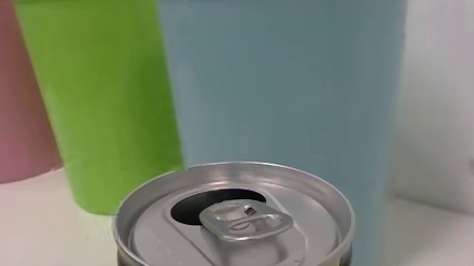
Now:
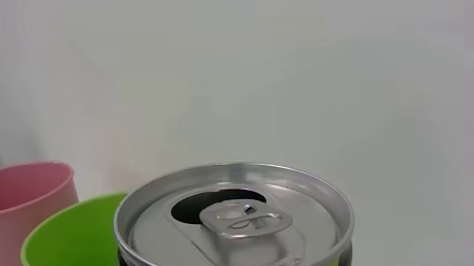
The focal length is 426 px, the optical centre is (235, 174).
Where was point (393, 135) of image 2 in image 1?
out of view
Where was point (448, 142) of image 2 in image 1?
out of view
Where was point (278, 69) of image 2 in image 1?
out of view
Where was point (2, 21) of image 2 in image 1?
out of view
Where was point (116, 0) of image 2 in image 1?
out of view
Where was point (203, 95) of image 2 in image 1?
out of view
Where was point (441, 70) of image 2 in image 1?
out of view
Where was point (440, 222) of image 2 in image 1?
out of view
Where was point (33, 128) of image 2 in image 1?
out of view
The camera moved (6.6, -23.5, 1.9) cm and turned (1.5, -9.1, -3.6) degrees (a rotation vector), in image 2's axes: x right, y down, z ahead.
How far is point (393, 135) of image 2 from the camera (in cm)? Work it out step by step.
Match in image 1: out of view, so can't triangulate
Depth by eye: about 28.7 cm
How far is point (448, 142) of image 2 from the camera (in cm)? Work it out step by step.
Match in image 1: out of view, so can't triangulate
Depth by eye: about 26.1 cm
